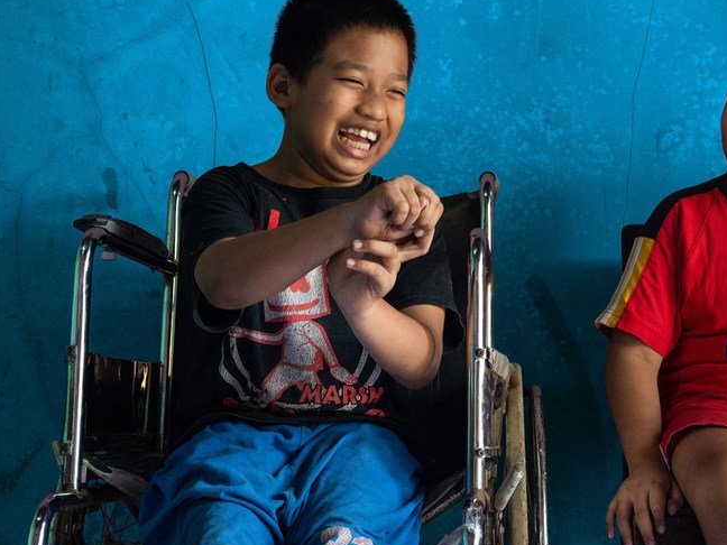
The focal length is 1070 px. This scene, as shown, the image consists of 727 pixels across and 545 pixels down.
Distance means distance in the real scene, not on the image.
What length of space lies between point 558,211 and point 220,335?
0.76 m

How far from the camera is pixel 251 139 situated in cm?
208

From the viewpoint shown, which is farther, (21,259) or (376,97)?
(21,259)

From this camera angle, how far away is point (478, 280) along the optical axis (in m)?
1.31

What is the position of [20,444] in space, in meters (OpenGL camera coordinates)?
(-0.65, -0.33, -2.12)

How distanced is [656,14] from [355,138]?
767 millimetres

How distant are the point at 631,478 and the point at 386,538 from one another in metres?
0.38

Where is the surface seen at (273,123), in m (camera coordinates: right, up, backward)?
(-0.17, 0.29, -2.09)

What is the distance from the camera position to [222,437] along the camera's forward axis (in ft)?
4.56

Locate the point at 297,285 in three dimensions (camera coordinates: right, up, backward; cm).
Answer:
(-9, -2, -151)

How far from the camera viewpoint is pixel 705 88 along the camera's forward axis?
196 cm

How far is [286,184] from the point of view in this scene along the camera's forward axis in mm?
1605

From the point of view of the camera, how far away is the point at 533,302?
2007 millimetres

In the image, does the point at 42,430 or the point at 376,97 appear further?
the point at 42,430

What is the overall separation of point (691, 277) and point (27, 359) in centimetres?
127

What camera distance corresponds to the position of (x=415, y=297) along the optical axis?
147cm

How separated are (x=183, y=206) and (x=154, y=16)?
1.80 ft

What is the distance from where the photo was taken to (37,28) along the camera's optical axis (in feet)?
6.99

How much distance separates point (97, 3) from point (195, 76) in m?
0.24

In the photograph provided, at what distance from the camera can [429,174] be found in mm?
2053
